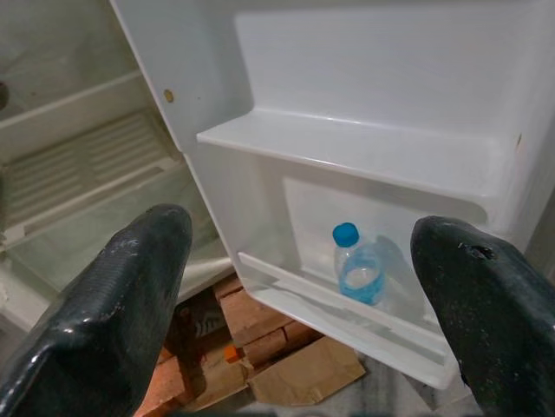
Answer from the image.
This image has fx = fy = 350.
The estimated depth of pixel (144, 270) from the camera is 6.7 centimeters.
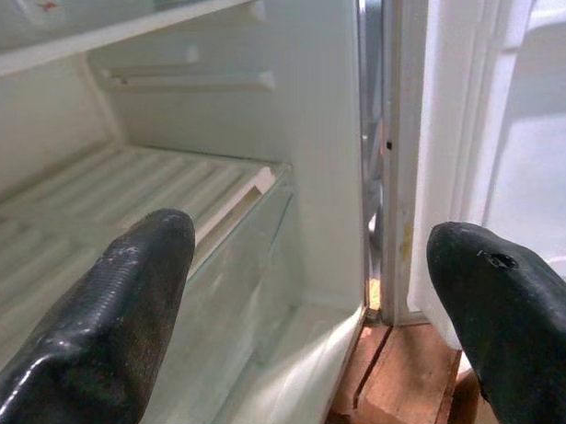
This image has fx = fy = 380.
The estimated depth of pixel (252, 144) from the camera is 40.9 centimeters.
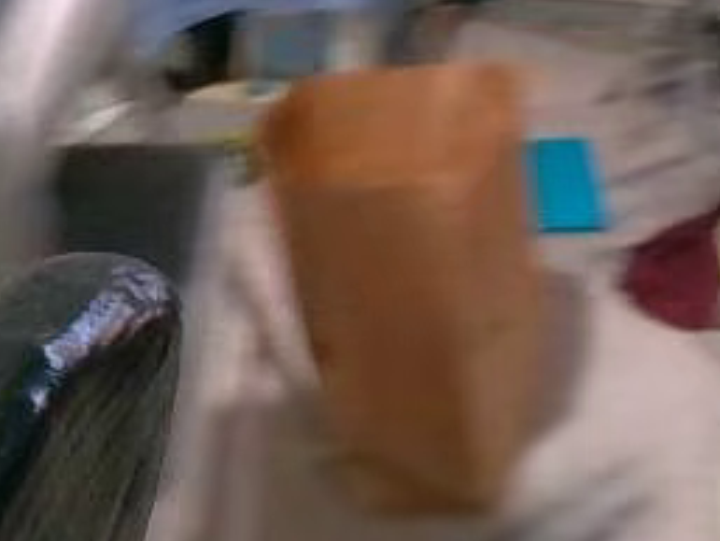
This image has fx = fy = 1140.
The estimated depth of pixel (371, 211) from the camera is 89.3 centimeters.
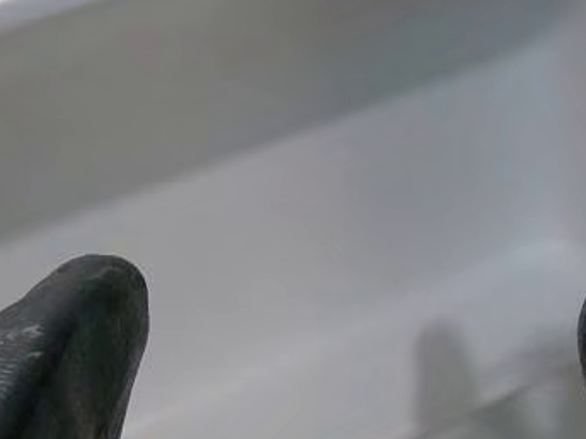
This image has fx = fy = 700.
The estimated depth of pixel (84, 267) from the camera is 9.1 centimeters.
